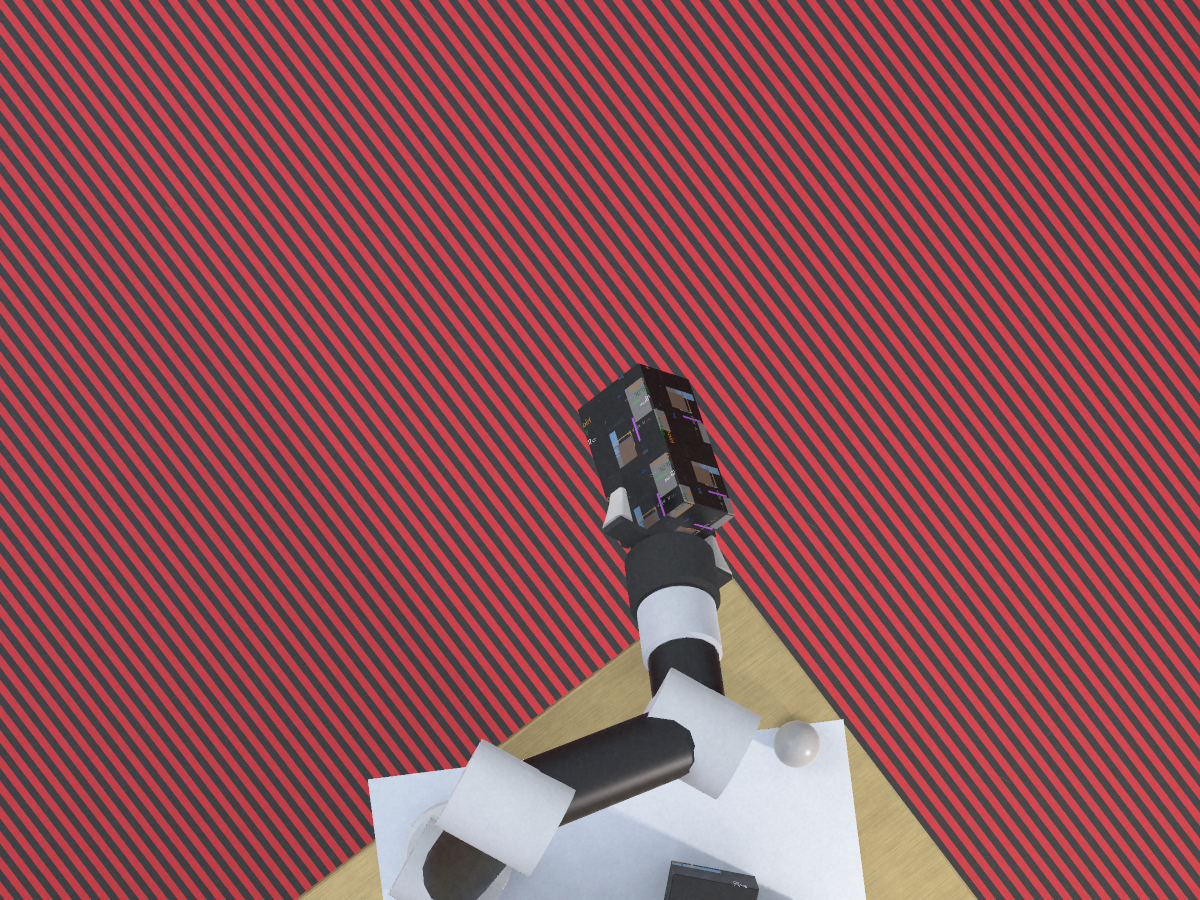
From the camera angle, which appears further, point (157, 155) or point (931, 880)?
point (157, 155)

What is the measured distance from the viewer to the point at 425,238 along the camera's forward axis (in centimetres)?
368.3

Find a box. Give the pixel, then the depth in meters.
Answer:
[657,452], 2.738 meters

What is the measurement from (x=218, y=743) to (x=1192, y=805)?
3.417 feet

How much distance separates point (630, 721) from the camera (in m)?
2.567

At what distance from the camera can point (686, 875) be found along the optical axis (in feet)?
9.389

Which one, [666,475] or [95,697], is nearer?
[666,475]

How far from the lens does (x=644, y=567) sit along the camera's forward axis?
2.675 m

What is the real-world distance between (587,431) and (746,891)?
40.7 centimetres

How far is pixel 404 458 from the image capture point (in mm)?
3687

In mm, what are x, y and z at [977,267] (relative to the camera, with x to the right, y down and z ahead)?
(402, -194, 3684)

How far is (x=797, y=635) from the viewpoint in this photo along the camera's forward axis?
145.32 inches

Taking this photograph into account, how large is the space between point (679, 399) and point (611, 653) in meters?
0.943

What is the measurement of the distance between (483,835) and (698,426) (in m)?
0.460

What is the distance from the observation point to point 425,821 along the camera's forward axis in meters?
2.904

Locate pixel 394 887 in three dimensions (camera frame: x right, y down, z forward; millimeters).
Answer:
(-164, 349, 2761)

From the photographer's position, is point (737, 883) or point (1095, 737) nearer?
point (737, 883)

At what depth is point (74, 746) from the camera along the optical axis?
369.2cm
